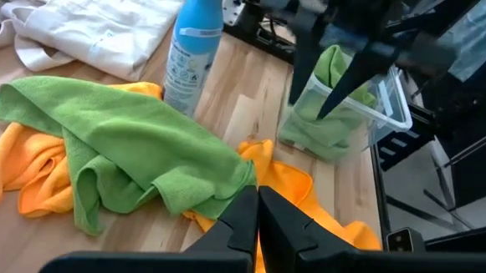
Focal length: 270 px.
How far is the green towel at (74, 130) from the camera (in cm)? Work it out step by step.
True size ≈ 26.4 cm
Edges: (8, 83), (187, 210)
Size in the image = √((187 - 8)² + (210 - 83)²) = 219 px
Distance = focal length × true size / size in the image = 270 × 26.4 / 219 = 32.5 cm
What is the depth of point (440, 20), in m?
0.565
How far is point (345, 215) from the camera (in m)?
0.466
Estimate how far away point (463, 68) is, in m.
2.588
